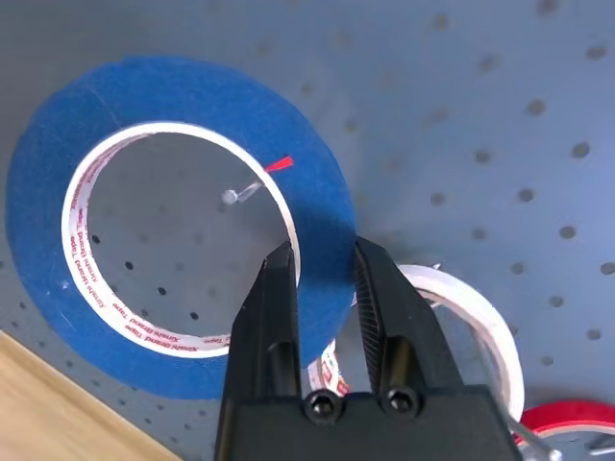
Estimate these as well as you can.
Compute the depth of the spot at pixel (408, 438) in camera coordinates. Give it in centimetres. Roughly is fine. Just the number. 6
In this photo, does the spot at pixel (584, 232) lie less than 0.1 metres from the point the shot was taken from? No
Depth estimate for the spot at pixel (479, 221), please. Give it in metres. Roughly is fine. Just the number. 0.20
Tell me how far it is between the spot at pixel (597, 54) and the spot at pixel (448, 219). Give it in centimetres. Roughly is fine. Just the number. 9
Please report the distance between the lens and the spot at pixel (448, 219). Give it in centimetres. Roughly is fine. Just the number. 20
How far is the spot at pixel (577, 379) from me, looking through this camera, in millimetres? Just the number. 228
